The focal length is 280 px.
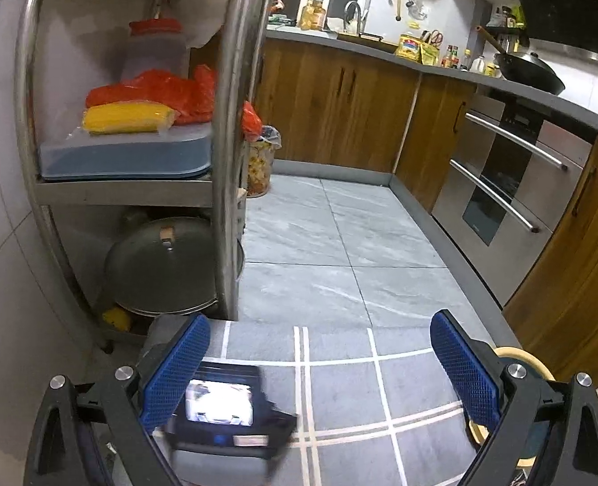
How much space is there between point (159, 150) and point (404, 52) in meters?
1.720

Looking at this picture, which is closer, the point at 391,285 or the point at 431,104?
the point at 391,285

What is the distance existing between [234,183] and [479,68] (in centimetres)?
180.0

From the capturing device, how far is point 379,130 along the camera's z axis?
1392 mm

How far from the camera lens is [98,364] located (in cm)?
50.2

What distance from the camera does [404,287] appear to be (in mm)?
913

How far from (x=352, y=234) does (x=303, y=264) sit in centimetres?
30.6

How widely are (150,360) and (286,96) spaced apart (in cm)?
140.2

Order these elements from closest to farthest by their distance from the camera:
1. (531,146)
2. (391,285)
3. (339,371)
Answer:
(339,371) < (531,146) < (391,285)

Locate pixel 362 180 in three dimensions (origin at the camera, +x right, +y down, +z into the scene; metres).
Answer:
(0.378, -0.372, 1.580)

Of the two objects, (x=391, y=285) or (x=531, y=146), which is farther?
(x=391, y=285)

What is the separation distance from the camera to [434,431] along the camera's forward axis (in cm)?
30.5

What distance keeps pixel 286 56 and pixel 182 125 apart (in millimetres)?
1049

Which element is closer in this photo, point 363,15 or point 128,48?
point 128,48

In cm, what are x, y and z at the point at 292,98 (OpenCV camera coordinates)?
(-4.1, -72.9, 125.2)

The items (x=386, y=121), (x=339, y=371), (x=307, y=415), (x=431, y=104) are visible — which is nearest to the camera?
(x=307, y=415)

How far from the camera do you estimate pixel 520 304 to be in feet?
2.062

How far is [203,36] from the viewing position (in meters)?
0.682

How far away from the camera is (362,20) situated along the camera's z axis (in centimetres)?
140.3

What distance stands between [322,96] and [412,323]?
1134 millimetres

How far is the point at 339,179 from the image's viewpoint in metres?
1.562

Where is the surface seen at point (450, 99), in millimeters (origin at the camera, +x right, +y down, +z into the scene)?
(674, -650, 976)

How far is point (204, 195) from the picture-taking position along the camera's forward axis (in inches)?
13.13
